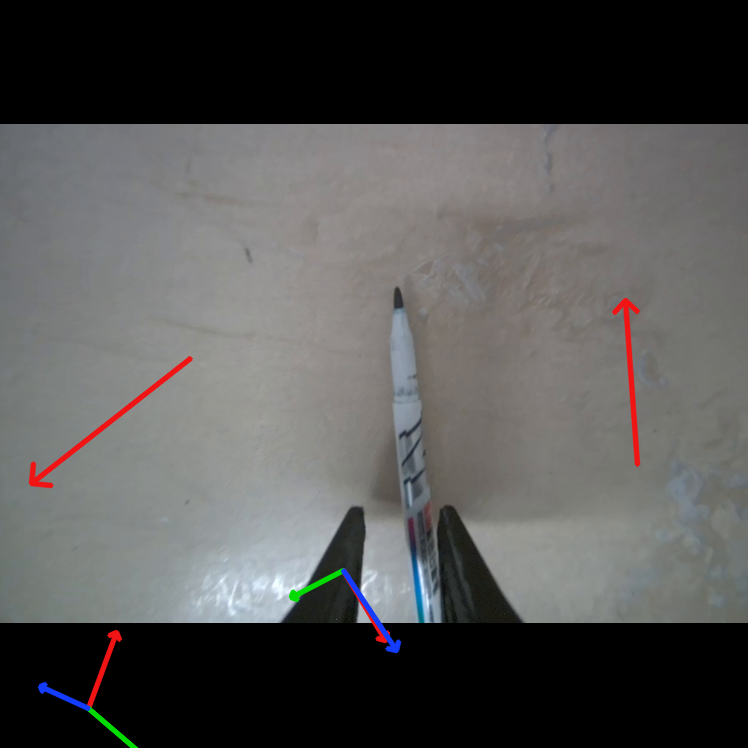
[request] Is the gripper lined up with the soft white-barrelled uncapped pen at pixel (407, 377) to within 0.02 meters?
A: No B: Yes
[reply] A
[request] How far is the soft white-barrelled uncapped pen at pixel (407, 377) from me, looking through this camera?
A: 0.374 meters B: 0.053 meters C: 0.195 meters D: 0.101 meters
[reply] D
